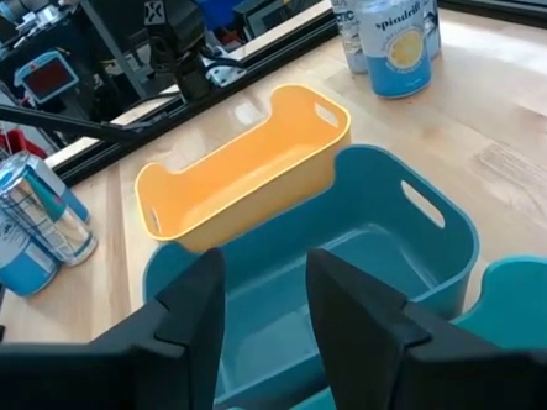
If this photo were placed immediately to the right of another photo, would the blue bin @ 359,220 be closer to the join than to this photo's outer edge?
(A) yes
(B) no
(B)

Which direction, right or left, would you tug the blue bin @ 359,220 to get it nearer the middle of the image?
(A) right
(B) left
(B)

